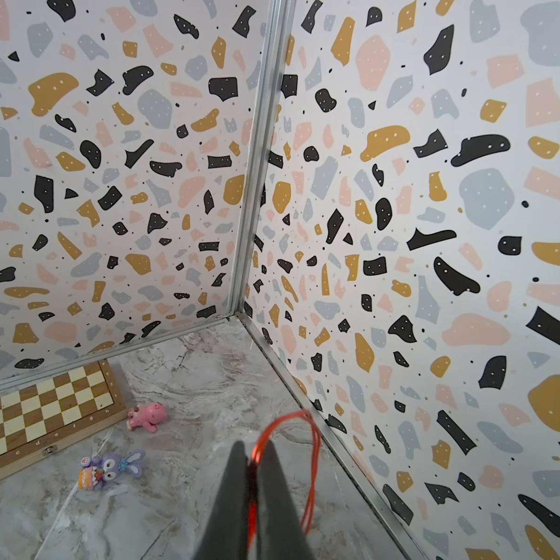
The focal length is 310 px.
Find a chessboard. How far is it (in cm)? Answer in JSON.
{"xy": [12, 430], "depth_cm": 49.6}
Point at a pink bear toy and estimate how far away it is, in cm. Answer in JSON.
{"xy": [146, 416], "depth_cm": 55.5}
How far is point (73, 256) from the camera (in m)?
0.60
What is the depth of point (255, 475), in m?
0.08
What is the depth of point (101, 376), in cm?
59.3
